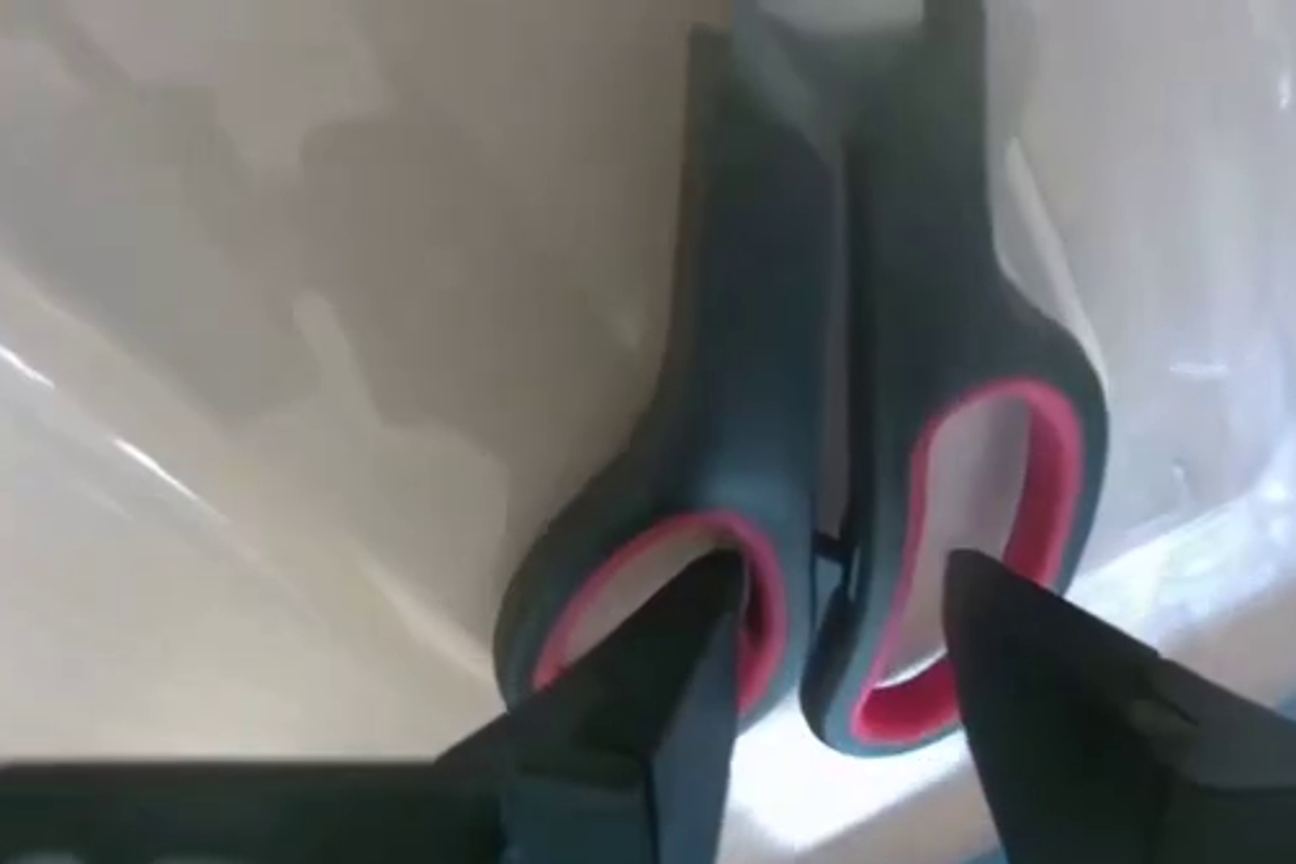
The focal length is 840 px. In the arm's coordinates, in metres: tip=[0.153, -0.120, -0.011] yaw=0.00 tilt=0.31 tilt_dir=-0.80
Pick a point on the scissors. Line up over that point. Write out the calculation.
Scissors: pixel (816, 441)
Going straight down, the gripper lands at: (826, 596)
Error right in the picture ≈ -0.002 m
Error up in the picture ≈ 0.023 m
Picture right, in the arm's axes = (cos(yaw), sin(yaw)) = (cos(0.00), sin(0.00)) = (1.000, 0.000)
Picture up, in the arm's axes = (-sin(yaw), cos(yaw)) = (0.000, 1.000)
Move = error right × picture right + error up × picture up = -0.002 × (1.000, 0.000) + 0.023 × (0.000, 1.000) = (-0.002, 0.023) m
Goal = tip + move = (0.153, -0.120) + (-0.002, 0.023) = (0.151, -0.097) m
Length of the move = √((-0.002)² + 0.023²) = 0.023 m
Lined up before the move (within 0.02 m)? 0.023 ≥ 0.02, so no
